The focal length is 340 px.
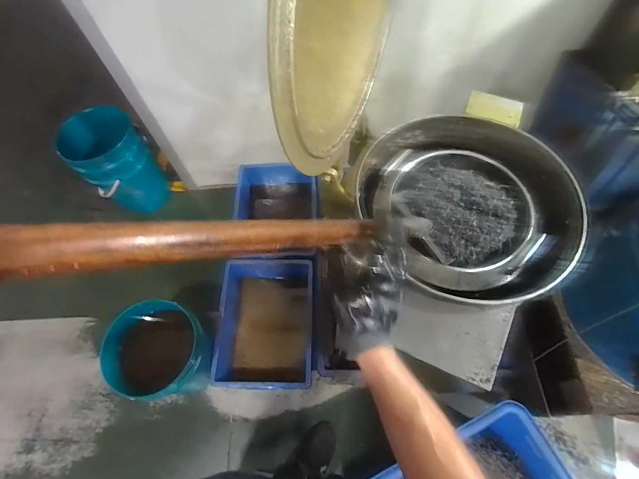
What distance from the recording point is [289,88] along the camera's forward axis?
402 mm

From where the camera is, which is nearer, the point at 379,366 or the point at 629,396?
the point at 379,366

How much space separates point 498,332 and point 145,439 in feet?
4.23

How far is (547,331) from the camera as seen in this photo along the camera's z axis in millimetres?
1072

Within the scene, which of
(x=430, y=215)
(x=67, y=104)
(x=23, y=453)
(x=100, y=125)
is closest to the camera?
(x=430, y=215)

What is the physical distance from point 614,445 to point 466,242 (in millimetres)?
1127

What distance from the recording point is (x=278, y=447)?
124.8cm

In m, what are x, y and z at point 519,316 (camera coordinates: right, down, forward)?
(0.672, 0.258, 1.154)

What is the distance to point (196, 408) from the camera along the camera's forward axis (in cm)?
129.4

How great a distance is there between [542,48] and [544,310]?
2.755 feet

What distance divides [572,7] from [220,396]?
172.2 centimetres

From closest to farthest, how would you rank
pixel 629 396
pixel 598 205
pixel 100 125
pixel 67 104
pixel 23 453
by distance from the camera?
pixel 629 396
pixel 598 205
pixel 23 453
pixel 100 125
pixel 67 104

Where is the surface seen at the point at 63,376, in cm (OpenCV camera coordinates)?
(-101.0, 54.2, 134.1)

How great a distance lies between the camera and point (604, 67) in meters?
0.99

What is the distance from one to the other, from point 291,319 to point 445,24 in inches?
49.23

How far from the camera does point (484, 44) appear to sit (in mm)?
1108

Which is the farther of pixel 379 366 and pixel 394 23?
pixel 394 23

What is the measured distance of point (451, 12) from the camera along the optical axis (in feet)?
3.42

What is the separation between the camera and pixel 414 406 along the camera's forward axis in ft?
1.28

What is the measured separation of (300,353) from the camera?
149.8cm

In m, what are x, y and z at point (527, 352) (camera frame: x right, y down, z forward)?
(0.681, 0.370, 1.125)

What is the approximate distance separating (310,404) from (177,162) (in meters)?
1.21

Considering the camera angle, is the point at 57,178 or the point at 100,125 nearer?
the point at 100,125
